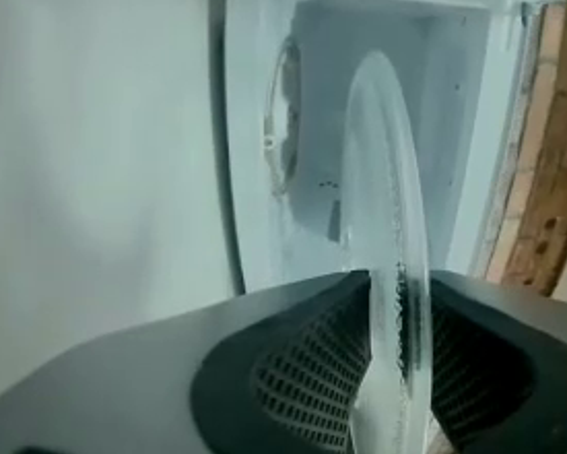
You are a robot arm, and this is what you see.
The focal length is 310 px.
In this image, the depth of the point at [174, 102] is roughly 22 centimeters.
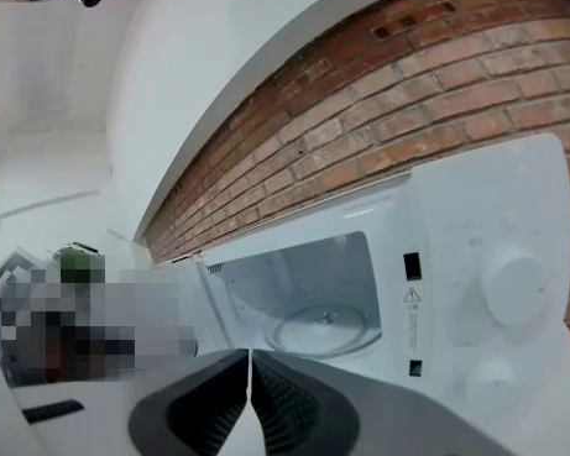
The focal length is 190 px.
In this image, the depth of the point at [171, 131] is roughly 67 centimeters.
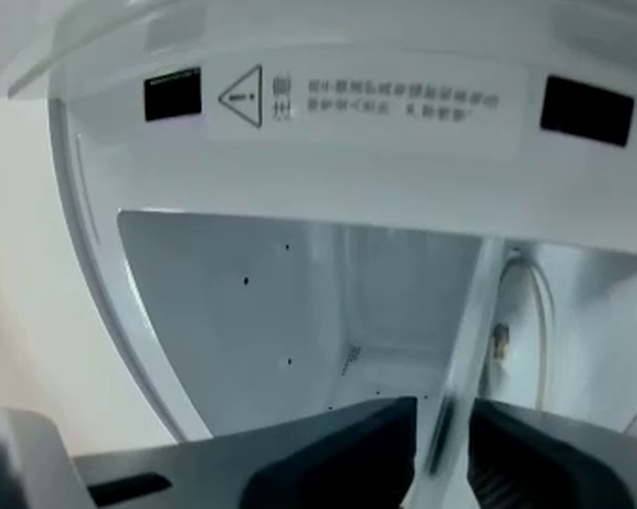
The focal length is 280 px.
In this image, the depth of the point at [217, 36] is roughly 6 centimeters.
